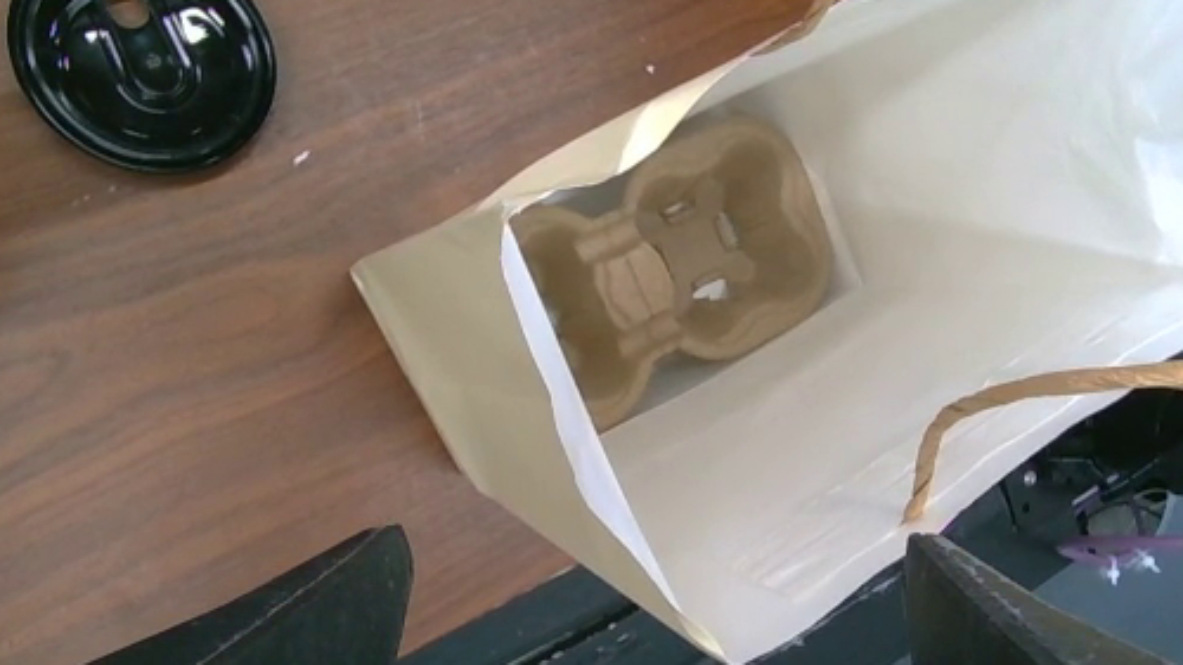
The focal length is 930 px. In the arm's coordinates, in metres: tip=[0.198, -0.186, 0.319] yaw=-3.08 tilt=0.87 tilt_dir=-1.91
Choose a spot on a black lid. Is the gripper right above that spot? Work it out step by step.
Black lid: at (138, 43)
Going straight down, the gripper lands at: (397, 408)
Error right in the image ≈ -0.099 m
Error up in the image ≈ 0.149 m
Image right, in the arm's axes = (cos(yaw), sin(yaw)) = (cos(-3.08), sin(-3.08)) = (-0.998, -0.062)
Image up, in the arm's axes = (-sin(yaw), cos(yaw)) = (0.062, -0.998)
Move = error right × image right + error up × image up = -0.099 × (-0.998, -0.062) + 0.149 × (0.062, -0.998) = (0.108, -0.143) m
Goal = tip + move = (0.198, -0.186) + (0.108, -0.143) = (0.306, -0.329) m
Distance to move = √(0.108² + (-0.143)²) = 0.179 m
Lined up (within 0.02 m)? 0.179 ≥ 0.02, so no
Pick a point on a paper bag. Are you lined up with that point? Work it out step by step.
Paper bag: at (1037, 195)
Going straight down, the gripper lands at: (397, 408)
Error right in the image ≈ 0.196 m
Error up in the image ≈ 0.085 m
Image right, in the arm's axes = (cos(yaw), sin(yaw)) = (cos(-3.08), sin(-3.08)) = (-0.998, -0.062)
Image up, in the arm's axes = (-sin(yaw), cos(yaw)) = (0.062, -0.998)
Move = error right × image right + error up × image up = 0.196 × (-0.998, -0.062) + 0.085 × (0.062, -0.998) = (-0.190, -0.097) m
Goal = tip + move = (0.198, -0.186) + (-0.190, -0.097) = (0.008, -0.283) m
Distance to move = √((-0.190)² + (-0.097)²) = 0.213 m
Lined up (within 0.02 m)? 0.213 ≥ 0.02, so no
